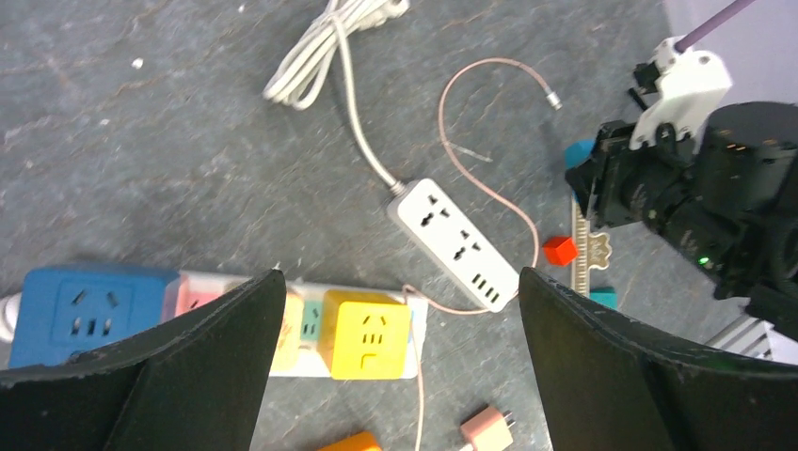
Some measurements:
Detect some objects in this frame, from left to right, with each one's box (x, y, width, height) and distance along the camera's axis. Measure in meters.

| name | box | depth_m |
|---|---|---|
| yellow block | [318, 290, 93, 90] | 0.311 |
| white power strip | [388, 179, 131, 133] | 0.392 |
| orange block | [543, 237, 36, 29] | 0.461 |

